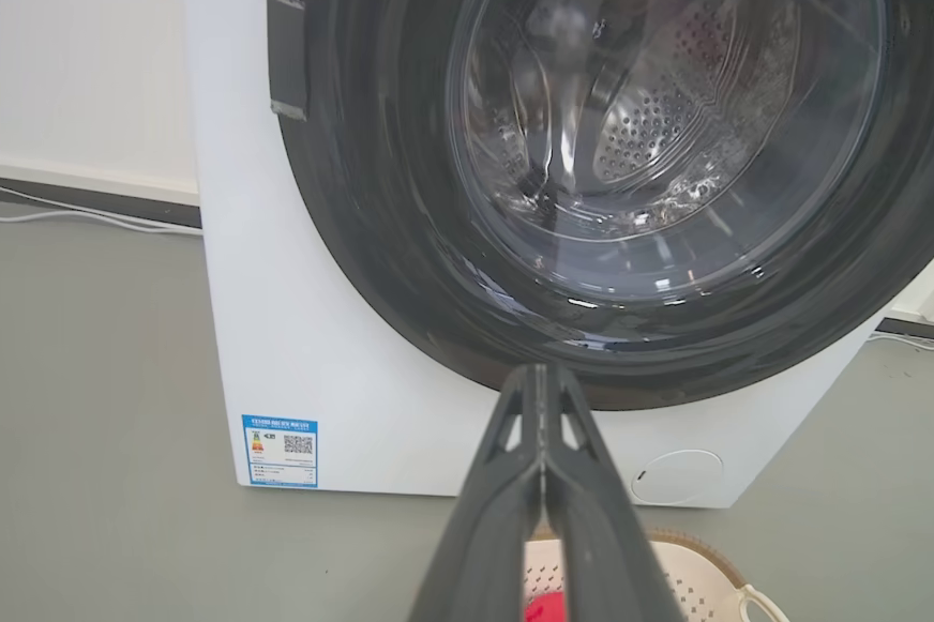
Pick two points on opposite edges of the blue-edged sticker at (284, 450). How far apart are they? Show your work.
Actual size: about 6.2 cm
Edges: (247, 450), (315, 451)
Size in the image = sqrt((315 - 247)^2 + (451 - 450)^2) = 68 px
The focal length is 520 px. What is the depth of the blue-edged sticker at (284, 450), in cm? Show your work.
Depth = focal length * actual size / size in the image = 520 * 6.2 / 68 = 47.4 cm
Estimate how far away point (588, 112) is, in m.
0.37
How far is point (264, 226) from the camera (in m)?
0.35
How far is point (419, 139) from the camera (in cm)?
33.0
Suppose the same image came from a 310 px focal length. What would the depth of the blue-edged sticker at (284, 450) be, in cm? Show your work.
Depth = focal length * actual size / size in the image = 310 * 6.2 / 68 = 28.3 cm
